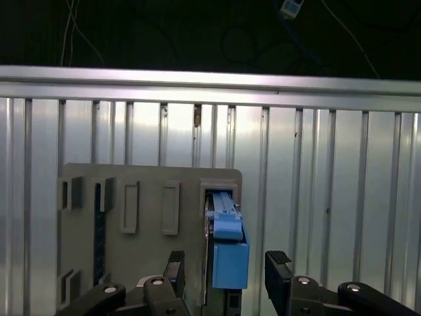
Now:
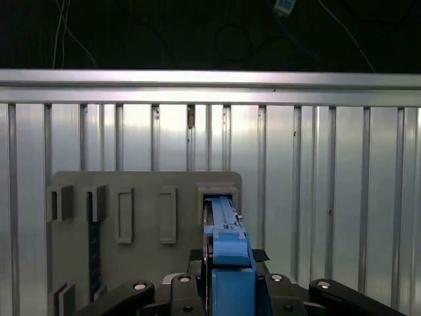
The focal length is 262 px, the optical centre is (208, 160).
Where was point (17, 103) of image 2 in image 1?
[33, 98]
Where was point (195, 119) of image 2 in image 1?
[201, 118]
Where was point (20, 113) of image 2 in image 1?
[36, 108]
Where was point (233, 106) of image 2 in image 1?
[237, 106]
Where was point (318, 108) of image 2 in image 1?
[319, 111]
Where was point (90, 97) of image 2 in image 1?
[102, 94]
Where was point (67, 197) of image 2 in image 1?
[76, 187]
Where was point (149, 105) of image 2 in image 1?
[158, 104]
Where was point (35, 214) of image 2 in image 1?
[46, 203]
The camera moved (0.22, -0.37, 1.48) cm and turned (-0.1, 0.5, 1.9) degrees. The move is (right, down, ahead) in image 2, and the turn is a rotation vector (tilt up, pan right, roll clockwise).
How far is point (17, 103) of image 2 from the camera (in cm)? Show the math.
Match in image 1: (33, 98)
Lens distortion: small
Without the rotation = (33, 98) rotated by (0.1, -0.5, -1.9) degrees = (28, 103)
Disparity in x = 28 - 17 = 11 px
Pixels from centre = 28 - 208 = -180 px
Depth = (focal length * move right - pixels from centre * move ahead) / disparity = (262 * 0.22 - (-180) * 1.48) / 11 = (57.64 - (-266.4)) / 11 = 324.04 / 11 = 29.5 cm
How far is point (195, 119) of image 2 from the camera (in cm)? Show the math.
Match in image 1: (201, 118)
Lens distortion: small
Without the rotation = (201, 118) rotated by (0.1, -0.5, -1.9) degrees = (197, 118)
Disparity in x = 197 - 195 = 2 px, too small to triangulate
Estimated depth ≈ 29.6 cm
